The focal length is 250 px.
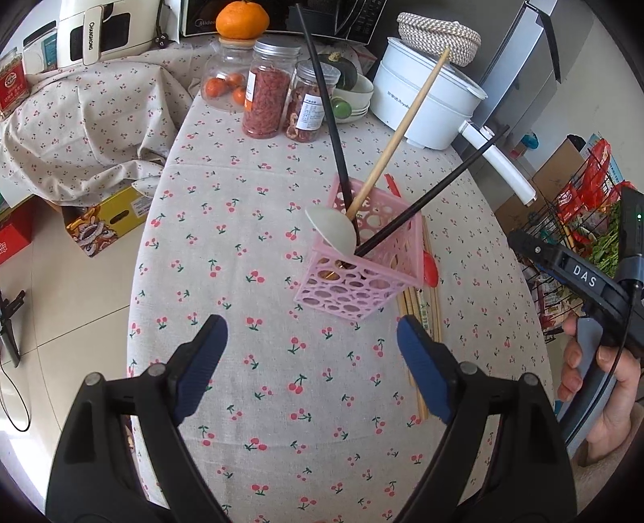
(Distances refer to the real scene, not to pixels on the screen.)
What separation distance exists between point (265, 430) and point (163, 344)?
112 mm

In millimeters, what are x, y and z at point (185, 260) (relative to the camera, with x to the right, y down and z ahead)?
(-122, 7, 219)

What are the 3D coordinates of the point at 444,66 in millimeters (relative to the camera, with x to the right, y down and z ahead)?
(258, -362, 325)

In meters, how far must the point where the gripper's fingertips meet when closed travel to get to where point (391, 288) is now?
0.067

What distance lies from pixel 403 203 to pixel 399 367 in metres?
0.157

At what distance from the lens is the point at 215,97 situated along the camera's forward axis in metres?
0.338

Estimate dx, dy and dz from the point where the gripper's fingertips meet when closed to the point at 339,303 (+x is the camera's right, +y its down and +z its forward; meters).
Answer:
(0.024, 0.008, 0.077)

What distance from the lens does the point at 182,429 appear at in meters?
0.142

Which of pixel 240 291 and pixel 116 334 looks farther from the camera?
pixel 116 334

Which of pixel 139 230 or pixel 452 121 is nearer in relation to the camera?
pixel 452 121

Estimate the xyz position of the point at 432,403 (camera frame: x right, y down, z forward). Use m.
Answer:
(0.043, 0.053, 0.068)

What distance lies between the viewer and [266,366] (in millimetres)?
191

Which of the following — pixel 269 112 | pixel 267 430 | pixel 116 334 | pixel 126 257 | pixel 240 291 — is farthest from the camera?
pixel 126 257

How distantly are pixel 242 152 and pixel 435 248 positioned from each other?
295mm

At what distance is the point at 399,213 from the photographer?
19.3 cm

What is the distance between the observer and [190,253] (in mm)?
224

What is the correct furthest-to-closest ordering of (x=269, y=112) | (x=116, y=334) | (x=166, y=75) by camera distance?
(x=116, y=334) → (x=166, y=75) → (x=269, y=112)

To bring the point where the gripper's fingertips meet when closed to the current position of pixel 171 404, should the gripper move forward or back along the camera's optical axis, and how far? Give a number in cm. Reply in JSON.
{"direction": "back", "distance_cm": 7.3}

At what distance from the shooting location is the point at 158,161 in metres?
0.459

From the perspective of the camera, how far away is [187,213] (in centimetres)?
24.2

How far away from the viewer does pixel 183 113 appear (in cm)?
42.0

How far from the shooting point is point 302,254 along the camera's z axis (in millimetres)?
256

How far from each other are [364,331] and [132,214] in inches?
23.07

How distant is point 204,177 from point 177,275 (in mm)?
129

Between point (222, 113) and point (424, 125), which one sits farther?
point (424, 125)

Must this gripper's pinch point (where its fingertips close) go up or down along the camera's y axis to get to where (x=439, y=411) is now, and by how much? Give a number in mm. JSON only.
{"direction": "down", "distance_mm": 18}

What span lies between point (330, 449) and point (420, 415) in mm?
98
